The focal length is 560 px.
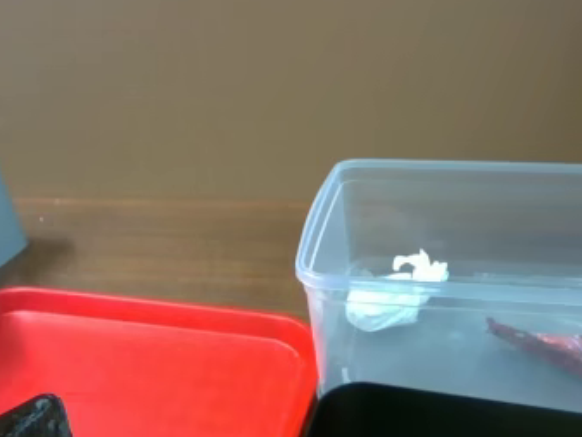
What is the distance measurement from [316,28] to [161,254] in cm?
27.1

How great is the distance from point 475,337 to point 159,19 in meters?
0.46

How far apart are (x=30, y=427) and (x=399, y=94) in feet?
1.76

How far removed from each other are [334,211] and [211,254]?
7.60 inches

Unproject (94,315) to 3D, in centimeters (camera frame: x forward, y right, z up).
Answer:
(45.1, -15.3, -7.6)

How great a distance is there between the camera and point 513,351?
288 millimetres

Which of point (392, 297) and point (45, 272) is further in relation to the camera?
point (45, 272)

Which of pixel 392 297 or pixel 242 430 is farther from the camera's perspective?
pixel 242 430

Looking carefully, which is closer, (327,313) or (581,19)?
(327,313)

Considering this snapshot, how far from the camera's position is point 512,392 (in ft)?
1.01

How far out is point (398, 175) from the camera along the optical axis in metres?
0.43

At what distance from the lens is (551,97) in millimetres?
548

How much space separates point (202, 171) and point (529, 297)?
453mm

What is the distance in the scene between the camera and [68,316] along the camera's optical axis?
456 millimetres

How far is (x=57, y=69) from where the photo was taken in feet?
2.07

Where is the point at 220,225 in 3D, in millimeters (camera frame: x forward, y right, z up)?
(597, -73, -7)

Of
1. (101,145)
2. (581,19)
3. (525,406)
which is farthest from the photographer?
(101,145)

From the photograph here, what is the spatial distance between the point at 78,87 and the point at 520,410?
1.825ft

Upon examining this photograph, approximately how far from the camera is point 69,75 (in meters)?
0.63

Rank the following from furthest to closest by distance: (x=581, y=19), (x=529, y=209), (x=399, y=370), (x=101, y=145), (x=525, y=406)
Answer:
(x=101, y=145)
(x=581, y=19)
(x=529, y=209)
(x=399, y=370)
(x=525, y=406)

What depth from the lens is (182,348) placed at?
411 mm

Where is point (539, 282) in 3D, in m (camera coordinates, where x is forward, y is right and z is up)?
(0.442, 0.203, -0.052)

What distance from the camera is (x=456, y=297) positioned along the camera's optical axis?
0.28 m
